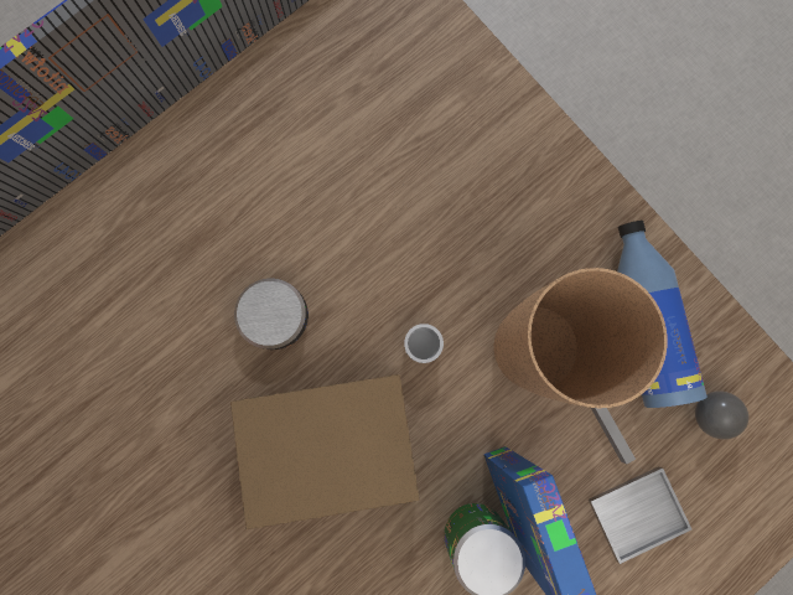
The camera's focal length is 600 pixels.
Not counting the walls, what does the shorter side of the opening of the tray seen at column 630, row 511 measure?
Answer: 71 millimetres
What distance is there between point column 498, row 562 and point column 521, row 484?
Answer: 131 millimetres
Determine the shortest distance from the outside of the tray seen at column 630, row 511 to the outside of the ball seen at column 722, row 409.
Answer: 65 millimetres
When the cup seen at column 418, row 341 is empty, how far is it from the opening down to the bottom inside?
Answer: 38 millimetres
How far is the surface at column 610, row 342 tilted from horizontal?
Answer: 87 degrees
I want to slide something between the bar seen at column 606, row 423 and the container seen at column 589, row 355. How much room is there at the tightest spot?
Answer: 19 millimetres
